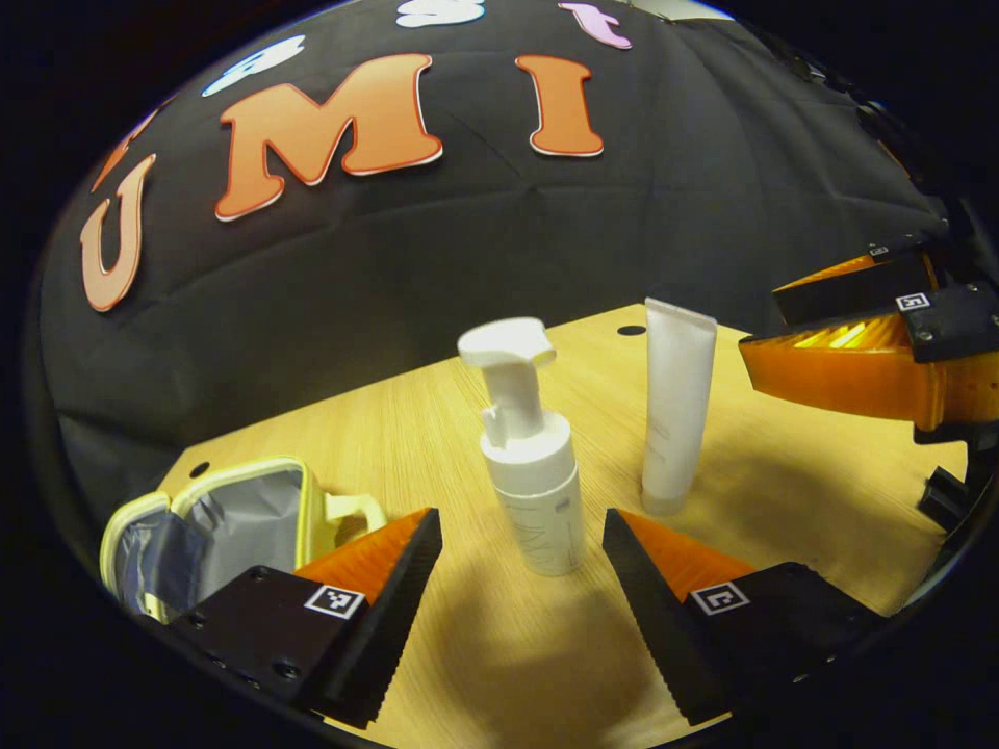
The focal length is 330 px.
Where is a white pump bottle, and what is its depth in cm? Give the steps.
Location: (531, 458)
Endpoints: (485, 458), (571, 438)
Size in the image = √((571 − 485)² + (458 − 438)²) = 88 px
Actual size ≈ 4.1 cm
Depth = focal length × actual size ÷ size in the image = 330 × 4.1 ÷ 88 = 15.4 cm
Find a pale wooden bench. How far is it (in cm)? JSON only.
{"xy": [791, 489], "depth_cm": 22.8}
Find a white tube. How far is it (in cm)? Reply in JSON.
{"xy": [676, 406], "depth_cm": 18.7}
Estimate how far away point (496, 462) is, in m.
0.148
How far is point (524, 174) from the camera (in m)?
0.516
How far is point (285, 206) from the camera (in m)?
0.360
